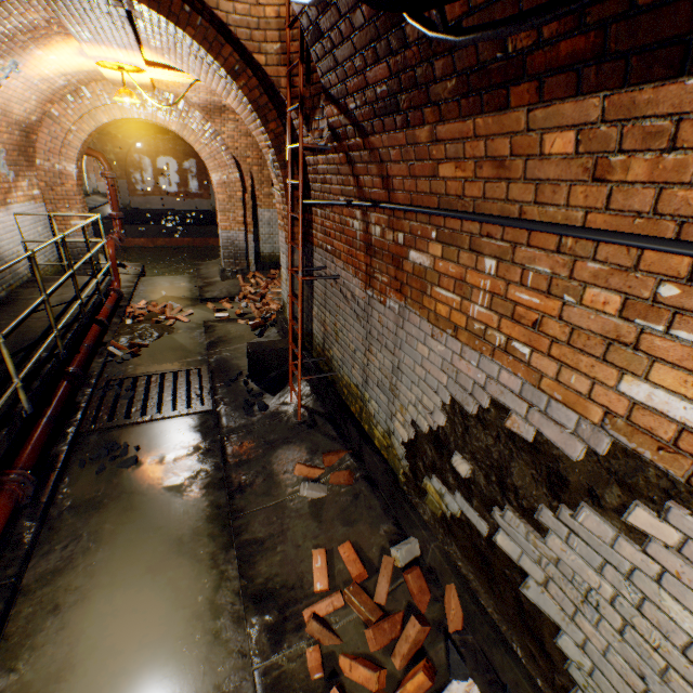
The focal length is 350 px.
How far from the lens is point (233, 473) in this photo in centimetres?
388

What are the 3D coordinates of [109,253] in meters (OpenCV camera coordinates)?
(-5.52, -2.16, 8.09)

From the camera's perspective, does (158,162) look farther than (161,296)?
Yes

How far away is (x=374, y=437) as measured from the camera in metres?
3.62

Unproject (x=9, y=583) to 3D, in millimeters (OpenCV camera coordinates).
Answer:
(-2667, 1871, 2740)

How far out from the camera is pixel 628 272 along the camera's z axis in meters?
1.25

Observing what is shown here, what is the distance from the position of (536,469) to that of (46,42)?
8140 millimetres

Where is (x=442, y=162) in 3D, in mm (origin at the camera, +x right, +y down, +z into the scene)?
(549, -1052, 1985)

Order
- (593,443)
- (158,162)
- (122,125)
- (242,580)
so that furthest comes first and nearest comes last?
(158,162) → (122,125) → (242,580) → (593,443)

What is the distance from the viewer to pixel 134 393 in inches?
207

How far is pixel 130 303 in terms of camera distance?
884cm

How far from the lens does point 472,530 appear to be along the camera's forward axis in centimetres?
232

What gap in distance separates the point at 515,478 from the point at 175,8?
16.9ft

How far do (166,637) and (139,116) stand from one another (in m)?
10.1

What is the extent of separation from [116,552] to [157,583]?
0.54 m

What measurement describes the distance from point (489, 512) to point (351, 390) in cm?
213

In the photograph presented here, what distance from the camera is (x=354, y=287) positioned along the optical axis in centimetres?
358

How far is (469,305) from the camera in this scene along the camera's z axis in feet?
6.77

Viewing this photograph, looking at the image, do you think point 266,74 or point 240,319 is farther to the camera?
point 240,319

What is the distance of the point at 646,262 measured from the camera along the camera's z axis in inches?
47.1

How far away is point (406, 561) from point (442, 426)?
115 centimetres

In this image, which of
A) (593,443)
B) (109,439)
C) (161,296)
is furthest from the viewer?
(161,296)

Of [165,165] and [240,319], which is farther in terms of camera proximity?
[165,165]
